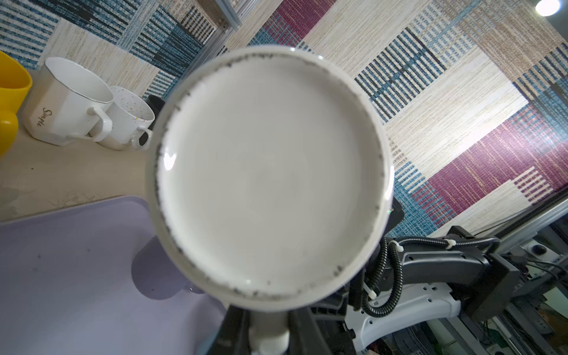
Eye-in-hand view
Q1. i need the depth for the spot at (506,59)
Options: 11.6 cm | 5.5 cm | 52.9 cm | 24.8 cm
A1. 52.9 cm

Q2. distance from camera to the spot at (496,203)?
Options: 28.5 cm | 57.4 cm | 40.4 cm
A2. 57.4 cm

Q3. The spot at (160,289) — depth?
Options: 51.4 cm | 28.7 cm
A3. 28.7 cm

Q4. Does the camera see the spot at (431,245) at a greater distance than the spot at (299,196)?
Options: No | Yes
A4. Yes

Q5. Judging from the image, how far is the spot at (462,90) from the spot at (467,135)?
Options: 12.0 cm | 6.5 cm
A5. 12.0 cm

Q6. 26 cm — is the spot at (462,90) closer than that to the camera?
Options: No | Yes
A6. No

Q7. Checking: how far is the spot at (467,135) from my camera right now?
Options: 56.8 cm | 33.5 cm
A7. 56.8 cm

